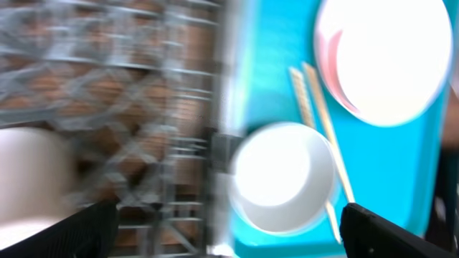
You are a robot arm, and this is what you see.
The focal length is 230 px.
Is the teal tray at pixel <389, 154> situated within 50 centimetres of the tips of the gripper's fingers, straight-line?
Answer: Yes.
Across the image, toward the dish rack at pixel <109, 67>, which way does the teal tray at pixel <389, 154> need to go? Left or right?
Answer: Left.
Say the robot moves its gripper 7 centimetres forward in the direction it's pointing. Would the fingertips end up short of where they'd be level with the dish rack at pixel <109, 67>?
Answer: Yes.
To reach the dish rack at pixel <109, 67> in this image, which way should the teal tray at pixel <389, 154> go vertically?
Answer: Up.
